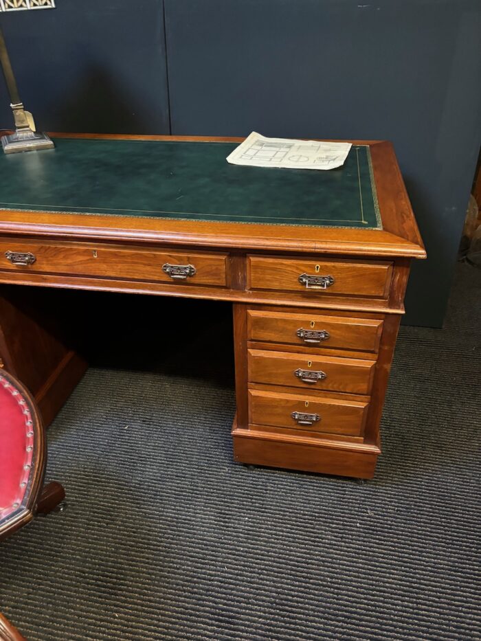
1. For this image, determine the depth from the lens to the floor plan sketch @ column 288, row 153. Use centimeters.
232.8 cm.
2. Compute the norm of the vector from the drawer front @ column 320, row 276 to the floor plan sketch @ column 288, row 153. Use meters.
0.588 m.
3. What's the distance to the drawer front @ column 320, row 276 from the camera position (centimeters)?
191.7 cm.
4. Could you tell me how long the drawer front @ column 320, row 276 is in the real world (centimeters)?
37.6 cm.
